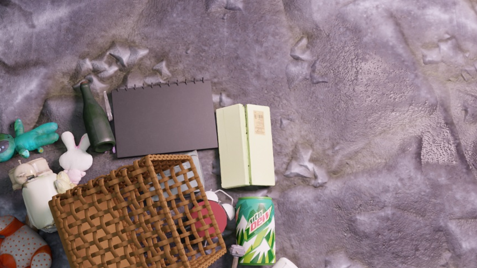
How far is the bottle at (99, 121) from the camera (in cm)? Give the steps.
Edges: (83, 81), (106, 151)
True size ≈ 16.7 cm
Apparent size = √((106 - 83)² + (151 - 81)²) = 74 px
Focal length ≈ 510 px
Distance from the camera = focal length × true size / apparent size = 510 × 16.7 / 74 = 115.1 cm
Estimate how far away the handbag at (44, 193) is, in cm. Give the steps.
Edges: (49, 173), (49, 232)
True size ≈ 12.6 cm
Apparent size = 232 - 173 = 59 px
Distance from the camera = focal length × true size / apparent size = 510 × 12.6 / 59 = 108.9 cm
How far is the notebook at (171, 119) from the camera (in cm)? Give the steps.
Edges: (112, 124), (214, 113)
True size ≈ 23.6 cm
Apparent size = √((214 - 112)² + (124 - 113)²) = 103 px
Distance from the camera = focal length × true size / apparent size = 510 × 23.6 / 103 = 116.9 cm
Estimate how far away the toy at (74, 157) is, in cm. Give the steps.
Edges: (81, 137), (78, 184)
True size ≈ 10.6 cm
Apparent size = √((81 - 78)² + (184 - 137)²) = 47 px
Distance from the camera = focal length × true size / apparent size = 510 × 10.6 / 47 = 115.0 cm
